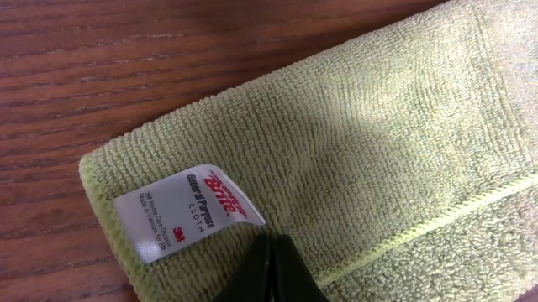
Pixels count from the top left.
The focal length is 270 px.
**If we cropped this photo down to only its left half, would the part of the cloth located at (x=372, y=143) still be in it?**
no

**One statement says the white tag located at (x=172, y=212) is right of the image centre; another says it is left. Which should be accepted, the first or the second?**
the second

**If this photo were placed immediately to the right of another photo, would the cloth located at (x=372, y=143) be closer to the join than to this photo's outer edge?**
no

